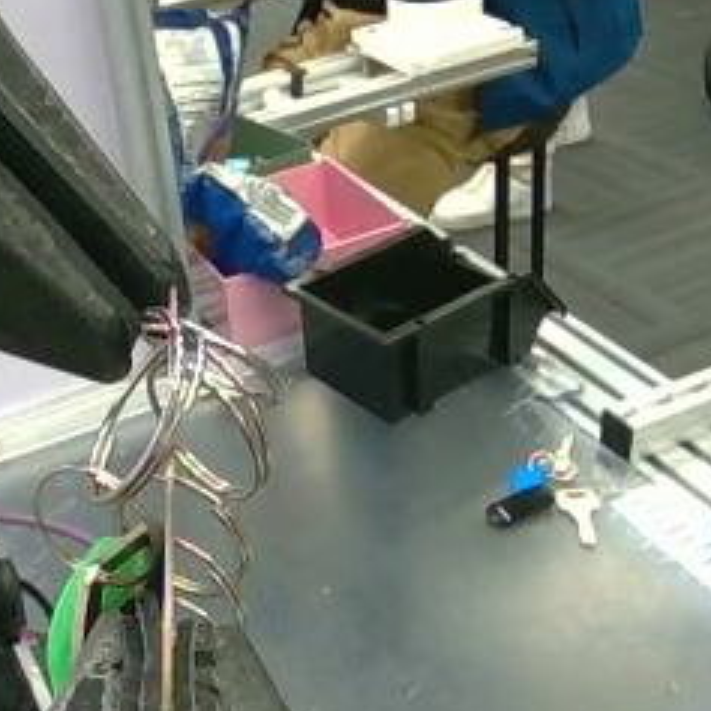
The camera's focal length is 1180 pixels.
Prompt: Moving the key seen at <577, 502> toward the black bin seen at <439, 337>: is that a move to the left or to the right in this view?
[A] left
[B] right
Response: [A]

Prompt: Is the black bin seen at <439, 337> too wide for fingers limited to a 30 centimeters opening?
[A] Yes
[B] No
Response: [B]

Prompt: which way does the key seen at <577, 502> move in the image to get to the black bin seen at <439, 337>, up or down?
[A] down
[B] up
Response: [B]

